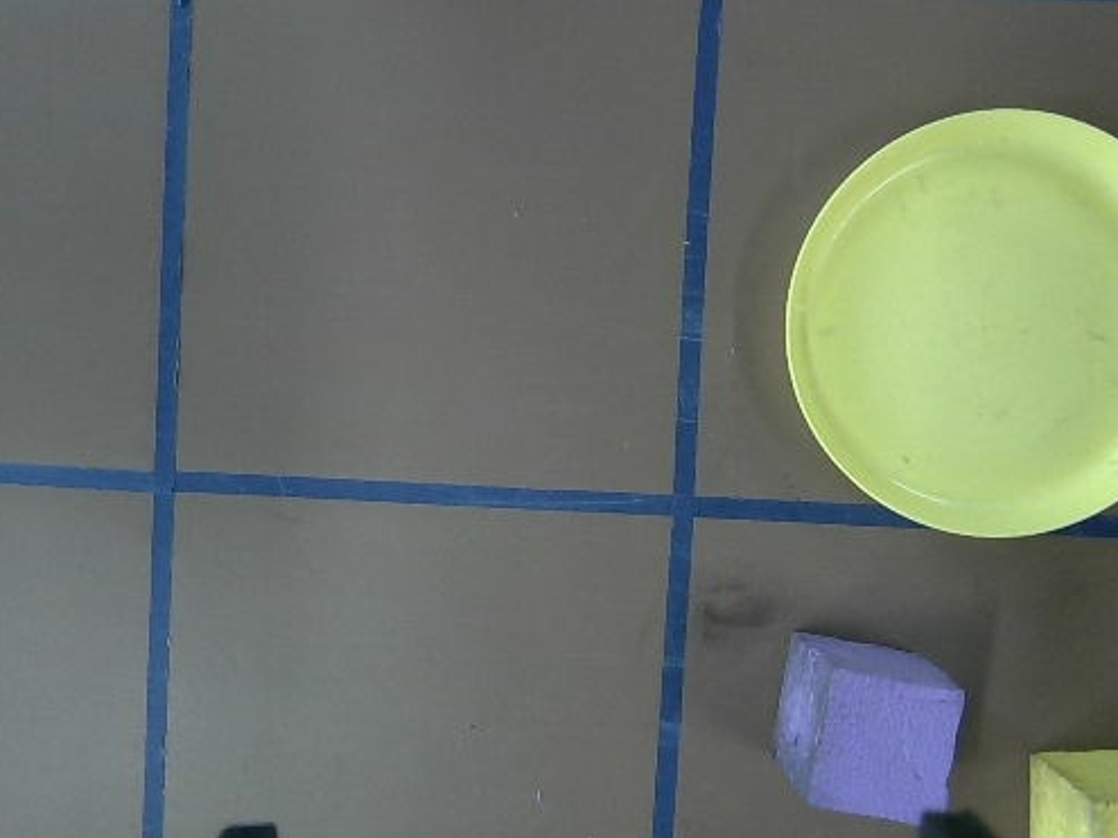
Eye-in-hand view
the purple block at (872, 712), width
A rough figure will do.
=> 77 mm
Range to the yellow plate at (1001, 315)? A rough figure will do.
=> 467 mm
